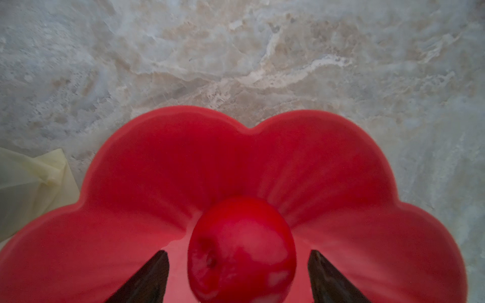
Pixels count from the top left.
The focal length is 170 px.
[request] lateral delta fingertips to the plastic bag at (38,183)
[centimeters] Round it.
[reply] left 15 centimeters
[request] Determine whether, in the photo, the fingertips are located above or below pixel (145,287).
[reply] above
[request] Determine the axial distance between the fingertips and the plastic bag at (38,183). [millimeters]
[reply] approximately 40 millimeters
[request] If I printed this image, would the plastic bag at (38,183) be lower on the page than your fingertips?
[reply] no
